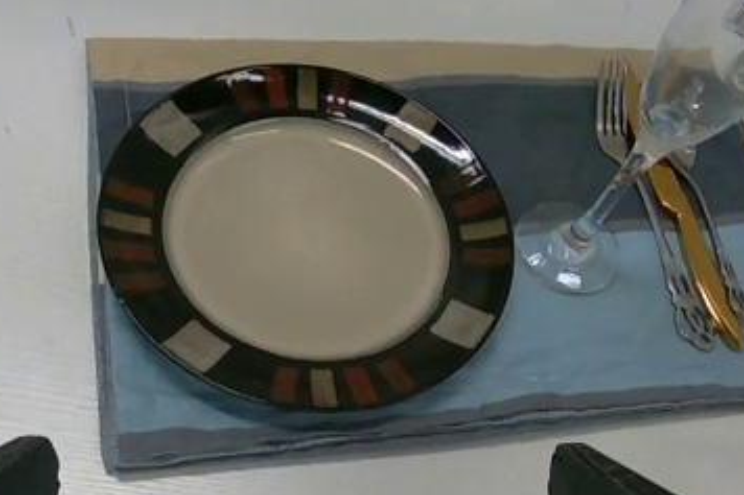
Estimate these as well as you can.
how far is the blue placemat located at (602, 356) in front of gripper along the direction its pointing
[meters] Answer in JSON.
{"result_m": 0.206}
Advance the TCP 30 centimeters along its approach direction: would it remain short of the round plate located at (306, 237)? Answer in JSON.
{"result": false}
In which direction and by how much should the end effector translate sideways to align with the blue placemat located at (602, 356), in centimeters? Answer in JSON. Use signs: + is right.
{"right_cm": 15.5}
